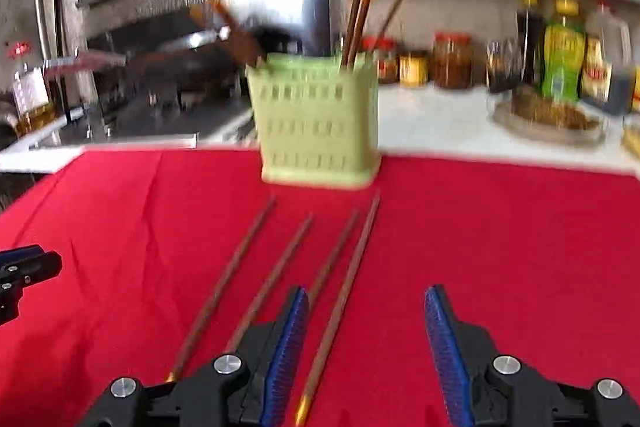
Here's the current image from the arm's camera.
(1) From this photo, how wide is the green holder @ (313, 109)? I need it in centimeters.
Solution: 14
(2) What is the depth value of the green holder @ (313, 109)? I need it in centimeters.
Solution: 37
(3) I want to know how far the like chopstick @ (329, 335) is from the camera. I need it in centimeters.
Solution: 23
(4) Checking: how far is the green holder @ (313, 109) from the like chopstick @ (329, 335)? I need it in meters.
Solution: 0.24
